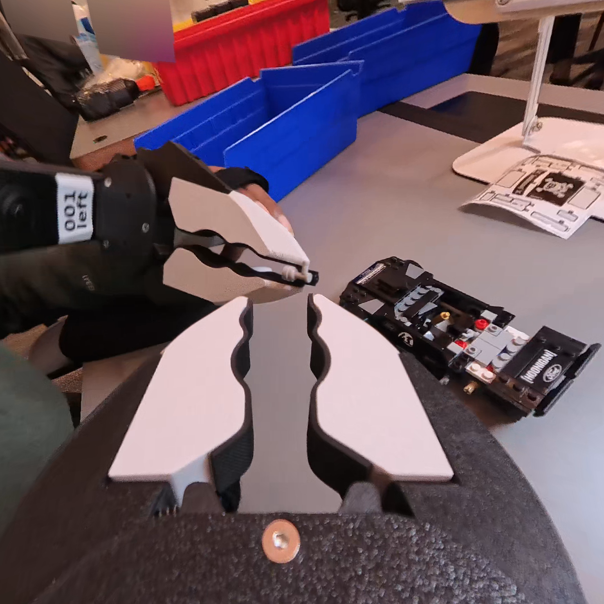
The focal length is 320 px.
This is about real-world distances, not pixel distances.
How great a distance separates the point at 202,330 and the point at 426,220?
326 millimetres

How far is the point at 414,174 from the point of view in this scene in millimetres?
438

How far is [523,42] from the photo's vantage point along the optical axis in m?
2.877

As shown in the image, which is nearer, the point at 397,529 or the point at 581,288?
the point at 397,529

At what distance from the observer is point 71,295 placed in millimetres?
318

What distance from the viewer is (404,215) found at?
378 millimetres

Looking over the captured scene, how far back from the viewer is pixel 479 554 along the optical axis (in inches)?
2.01

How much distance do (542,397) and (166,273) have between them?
0.235 m

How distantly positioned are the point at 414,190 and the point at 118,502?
0.432m

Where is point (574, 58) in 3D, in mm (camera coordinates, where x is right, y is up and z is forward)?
(1637, 1461, 2133)

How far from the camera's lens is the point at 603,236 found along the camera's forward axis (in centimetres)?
30.1

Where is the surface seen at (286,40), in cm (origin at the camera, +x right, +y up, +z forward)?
(-3.9, 56.9, 72.8)

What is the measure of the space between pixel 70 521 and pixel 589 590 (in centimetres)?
22.1

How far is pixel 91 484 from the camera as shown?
56mm

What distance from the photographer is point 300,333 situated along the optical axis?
0.284m

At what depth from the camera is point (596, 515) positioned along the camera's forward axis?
0.167 m

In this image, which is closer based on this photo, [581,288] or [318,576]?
[318,576]

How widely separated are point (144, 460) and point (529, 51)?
3.686 metres

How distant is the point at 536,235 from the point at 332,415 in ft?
1.093

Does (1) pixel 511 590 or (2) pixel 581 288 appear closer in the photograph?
(1) pixel 511 590

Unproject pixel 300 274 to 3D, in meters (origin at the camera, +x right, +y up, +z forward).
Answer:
(-0.002, 0.013, 0.162)
